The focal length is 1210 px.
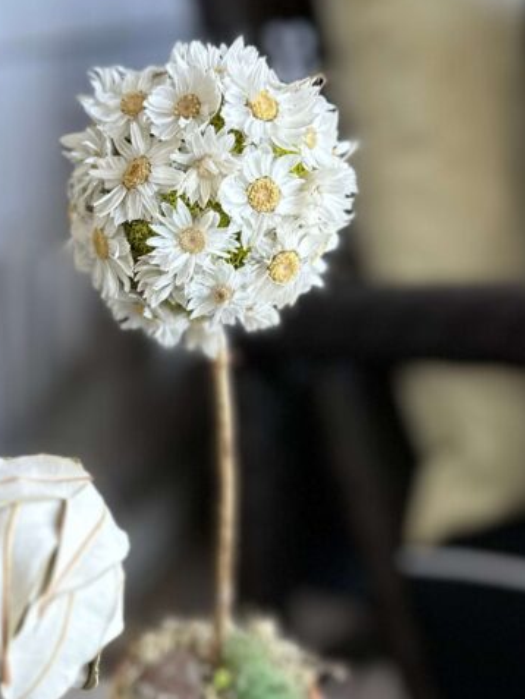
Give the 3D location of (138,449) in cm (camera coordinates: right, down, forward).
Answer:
(-19, 15, 180)

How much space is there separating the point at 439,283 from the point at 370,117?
0.77 feet

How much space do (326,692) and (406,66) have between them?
74 centimetres

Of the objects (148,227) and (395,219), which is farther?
(395,219)

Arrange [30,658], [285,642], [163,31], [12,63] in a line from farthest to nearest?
[163,31] > [12,63] > [285,642] > [30,658]

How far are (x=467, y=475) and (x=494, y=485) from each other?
0.03 metres

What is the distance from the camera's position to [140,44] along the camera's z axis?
64.6 inches

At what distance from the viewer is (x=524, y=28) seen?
120 cm

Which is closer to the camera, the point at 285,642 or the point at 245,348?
the point at 285,642

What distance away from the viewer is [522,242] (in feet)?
3.97

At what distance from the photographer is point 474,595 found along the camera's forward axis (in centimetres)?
110

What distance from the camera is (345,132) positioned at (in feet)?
4.30

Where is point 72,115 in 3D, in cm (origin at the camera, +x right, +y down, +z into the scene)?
(-24, -29, 151)

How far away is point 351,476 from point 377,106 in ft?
1.21

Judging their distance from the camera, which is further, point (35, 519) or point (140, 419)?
point (140, 419)

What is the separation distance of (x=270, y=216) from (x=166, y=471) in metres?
1.38

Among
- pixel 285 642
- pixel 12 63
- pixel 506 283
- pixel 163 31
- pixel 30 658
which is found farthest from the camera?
pixel 163 31

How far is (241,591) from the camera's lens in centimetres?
129

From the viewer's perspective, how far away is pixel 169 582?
1.87 metres

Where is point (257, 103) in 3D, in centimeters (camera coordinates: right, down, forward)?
(0, -11, 54)

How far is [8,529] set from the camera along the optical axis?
0.49 metres

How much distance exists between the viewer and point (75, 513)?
0.50 m

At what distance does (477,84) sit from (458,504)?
40 cm
